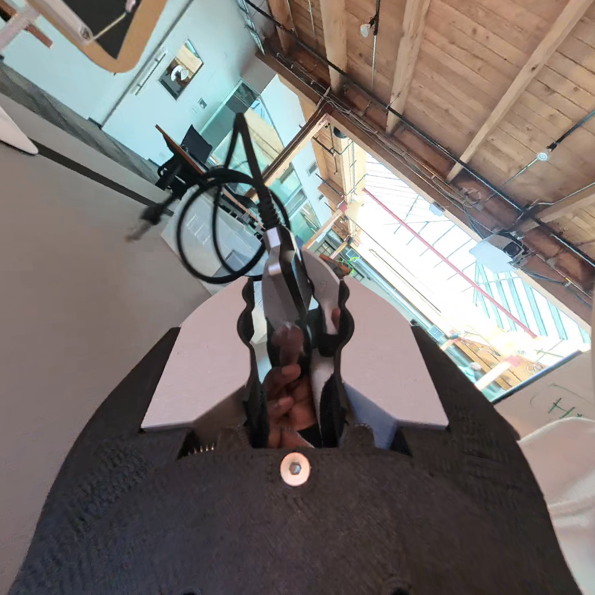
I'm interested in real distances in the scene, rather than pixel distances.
> How much distance lies between the point at (545, 147) and the point at (184, 37), point to point? Round it. Don't use digits.
five hundred fifteen centimetres
> How much distance lies between the point at (561, 353) and the point at (144, 126), point to point? Round it. Don't use digits.
eight hundred seventeen centimetres
> How much distance lies between the point at (68, 177) and the point at (36, 365), point to point? Round it. Don't use digits.
thirty-four centimetres
